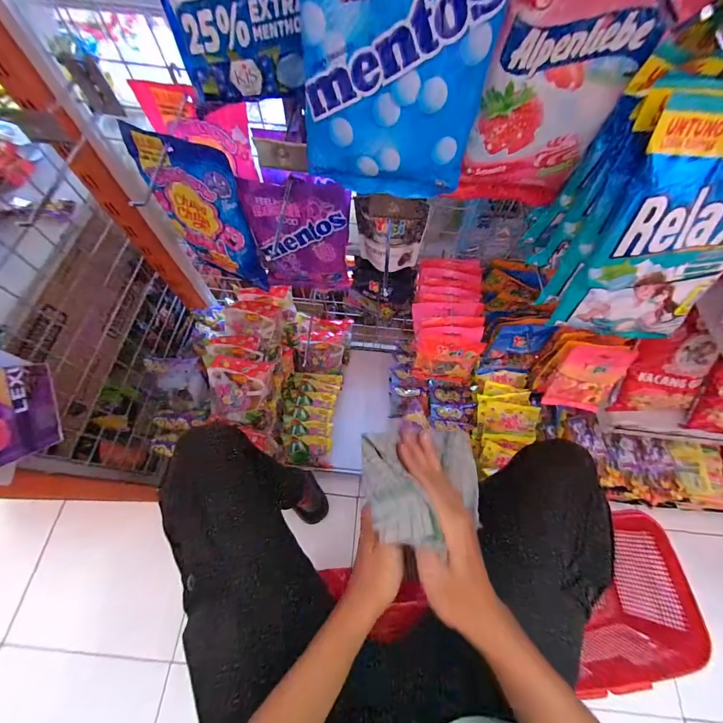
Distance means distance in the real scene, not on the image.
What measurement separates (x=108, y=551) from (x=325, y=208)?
116.7 cm

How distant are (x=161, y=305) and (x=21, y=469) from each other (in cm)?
42.7

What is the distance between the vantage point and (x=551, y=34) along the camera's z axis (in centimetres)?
24.0

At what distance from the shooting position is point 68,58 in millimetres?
383

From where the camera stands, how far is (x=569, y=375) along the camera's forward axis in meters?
0.556

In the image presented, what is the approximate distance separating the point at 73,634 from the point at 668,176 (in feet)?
4.765

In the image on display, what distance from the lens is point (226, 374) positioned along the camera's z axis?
2.265ft

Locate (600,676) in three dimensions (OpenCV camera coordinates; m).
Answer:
(0.472, 0.621, 0.649)

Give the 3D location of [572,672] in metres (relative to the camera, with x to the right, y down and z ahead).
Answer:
(0.264, 0.389, 0.410)

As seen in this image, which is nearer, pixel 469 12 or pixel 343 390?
pixel 469 12

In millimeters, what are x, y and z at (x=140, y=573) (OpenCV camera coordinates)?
(-696, 669, 1034)

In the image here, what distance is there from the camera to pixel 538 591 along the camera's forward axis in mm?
480

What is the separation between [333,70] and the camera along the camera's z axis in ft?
0.755

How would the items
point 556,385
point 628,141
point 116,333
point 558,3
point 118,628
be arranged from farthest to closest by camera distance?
point 118,628 → point 116,333 → point 556,385 → point 628,141 → point 558,3

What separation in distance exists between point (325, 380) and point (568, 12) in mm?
745

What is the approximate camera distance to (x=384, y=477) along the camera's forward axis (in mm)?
289

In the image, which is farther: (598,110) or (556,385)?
(556,385)

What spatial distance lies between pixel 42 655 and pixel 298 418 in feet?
2.795

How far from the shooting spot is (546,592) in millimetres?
471

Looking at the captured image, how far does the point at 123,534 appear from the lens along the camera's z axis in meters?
1.010

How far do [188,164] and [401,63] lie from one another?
10.70 inches

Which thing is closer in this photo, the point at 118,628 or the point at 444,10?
the point at 444,10

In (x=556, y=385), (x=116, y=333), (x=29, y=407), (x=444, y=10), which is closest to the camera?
(x=444, y=10)
